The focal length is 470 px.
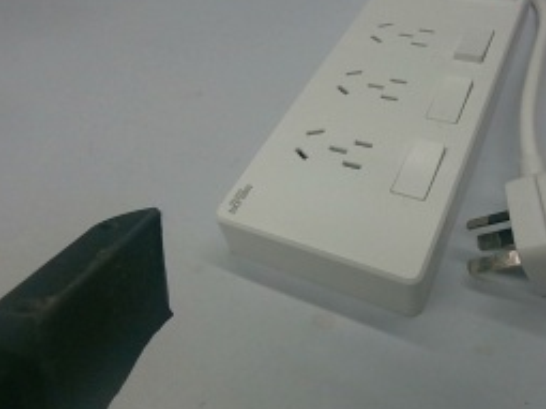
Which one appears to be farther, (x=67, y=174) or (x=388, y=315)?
(x=67, y=174)

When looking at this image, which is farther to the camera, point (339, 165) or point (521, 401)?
point (339, 165)

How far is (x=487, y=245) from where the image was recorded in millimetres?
172

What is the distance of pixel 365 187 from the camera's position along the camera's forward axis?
179mm

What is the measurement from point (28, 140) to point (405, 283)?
0.24 meters

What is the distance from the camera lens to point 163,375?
177 mm

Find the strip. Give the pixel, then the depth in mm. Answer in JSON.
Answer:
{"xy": [377, 172], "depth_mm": 183}

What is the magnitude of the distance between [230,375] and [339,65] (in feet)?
0.51

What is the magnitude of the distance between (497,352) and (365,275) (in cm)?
5.3

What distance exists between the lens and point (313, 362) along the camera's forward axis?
0.17m

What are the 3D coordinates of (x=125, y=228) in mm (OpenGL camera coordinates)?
(-26, -4, -86)

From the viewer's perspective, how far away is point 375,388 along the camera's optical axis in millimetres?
156

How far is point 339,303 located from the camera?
0.18 m

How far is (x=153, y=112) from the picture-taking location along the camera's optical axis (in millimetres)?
282

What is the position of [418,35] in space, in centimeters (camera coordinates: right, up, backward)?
(7.6, 8.8, -23.4)

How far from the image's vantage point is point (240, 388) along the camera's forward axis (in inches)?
6.58

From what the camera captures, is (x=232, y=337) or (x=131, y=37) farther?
(x=131, y=37)
